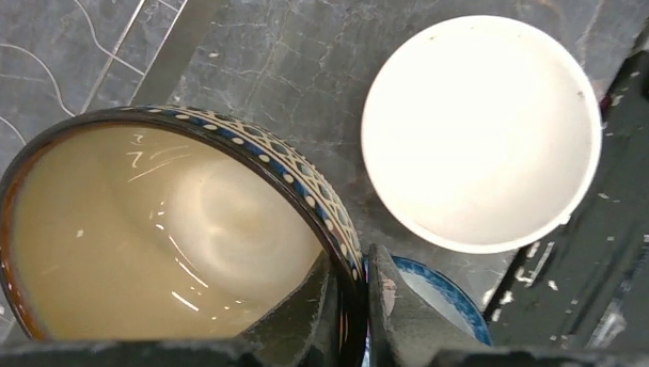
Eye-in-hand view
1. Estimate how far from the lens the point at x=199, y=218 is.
16.4 centimetres
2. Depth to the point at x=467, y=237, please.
22.7 centimetres
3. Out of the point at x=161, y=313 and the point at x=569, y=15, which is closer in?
the point at x=161, y=313
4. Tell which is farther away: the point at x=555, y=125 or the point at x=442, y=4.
the point at x=442, y=4
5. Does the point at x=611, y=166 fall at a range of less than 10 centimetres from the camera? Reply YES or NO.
NO
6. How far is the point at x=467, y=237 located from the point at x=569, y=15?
15.8 centimetres
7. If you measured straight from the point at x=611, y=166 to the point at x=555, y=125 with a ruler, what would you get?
6.1 centimetres
